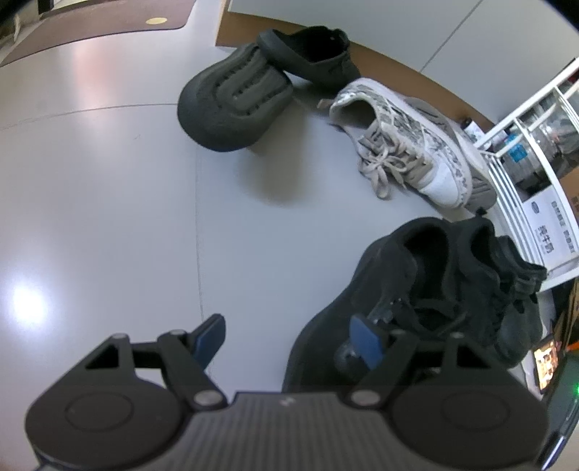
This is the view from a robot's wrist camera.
quick check: pixel column 285, row 325 or pixel column 479, row 367 closer to cam?
A: pixel column 479, row 367
B: pixel column 285, row 325
A: pixel column 479, row 367
Depth estimate for pixel column 89, row 308, please.
A: 2.9 inches
B: 5.0 inches
C: 8.5 inches
D: 1.7 inches
C: 8.5 inches
Camera-to-pixel column 173, row 230 range?
A: 18.9 inches
B: 10.8 inches
B: 10.8 inches
In terms of distance from the camera, does pixel column 209, row 95 exceed pixel column 235, row 267?
A: Yes
B: No
B: No
I want to know how far pixel column 82, row 321 is from the camera.
A: 71.2 inches
B: 16.9 inches
C: 8.2 inches
D: 34.7 inches
C: 8.2 inches
